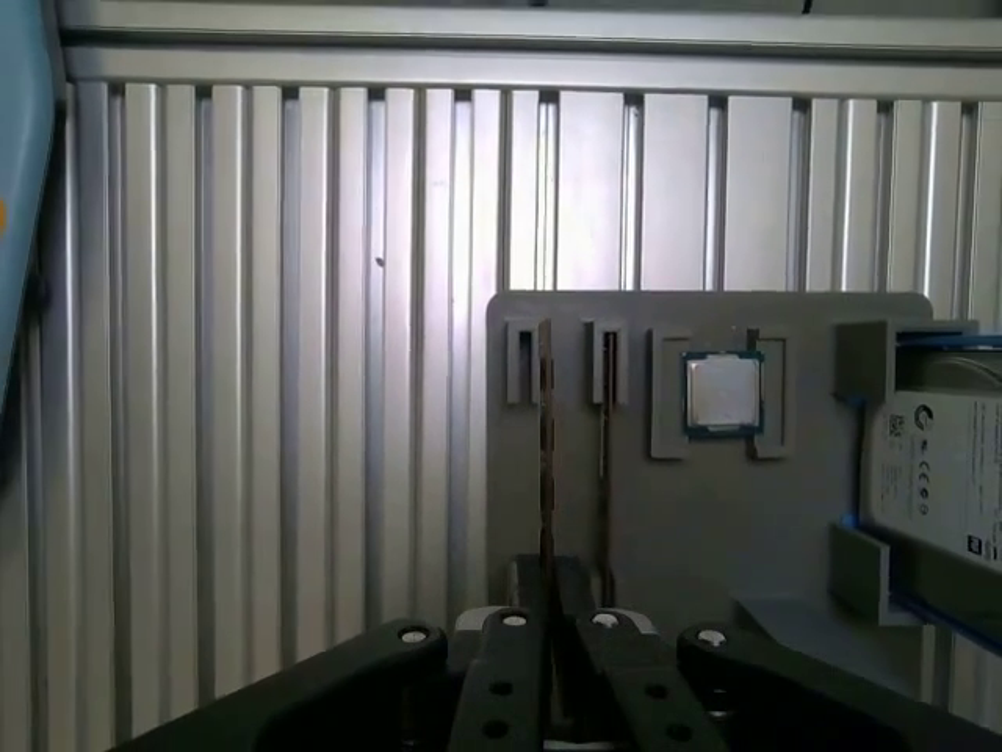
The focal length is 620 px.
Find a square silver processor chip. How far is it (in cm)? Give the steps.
Pixel: (722, 379)
Edges: (722, 353), (722, 434)
Size in the image = 434 − 353 = 81 px
Actual size ≈ 3.6 cm
Distance from the camera = focal length × actual size / size in the image = 620 × 3.6 / 81 = 27.6 cm
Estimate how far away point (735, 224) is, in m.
0.287
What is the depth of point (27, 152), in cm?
25.1
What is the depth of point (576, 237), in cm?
28.6
